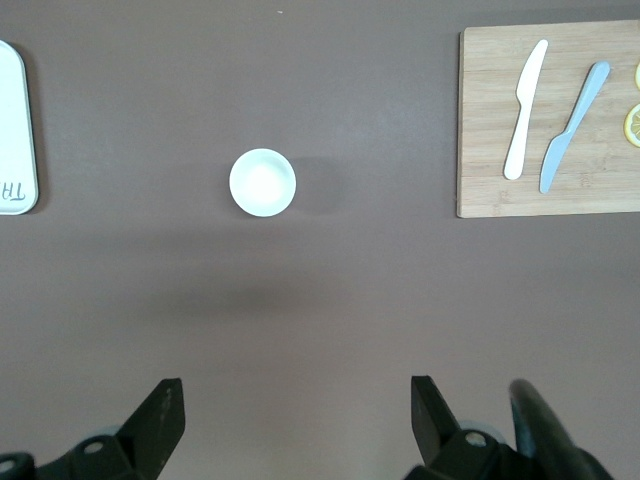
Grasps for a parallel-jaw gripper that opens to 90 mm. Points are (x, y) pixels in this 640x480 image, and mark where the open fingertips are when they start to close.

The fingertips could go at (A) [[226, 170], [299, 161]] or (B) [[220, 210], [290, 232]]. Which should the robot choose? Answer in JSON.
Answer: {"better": "A", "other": "slips"}

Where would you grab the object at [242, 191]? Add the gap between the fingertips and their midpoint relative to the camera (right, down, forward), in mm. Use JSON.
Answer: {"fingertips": [[262, 146], [273, 217]], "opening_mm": 90, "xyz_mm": [-69, -75, 493]}

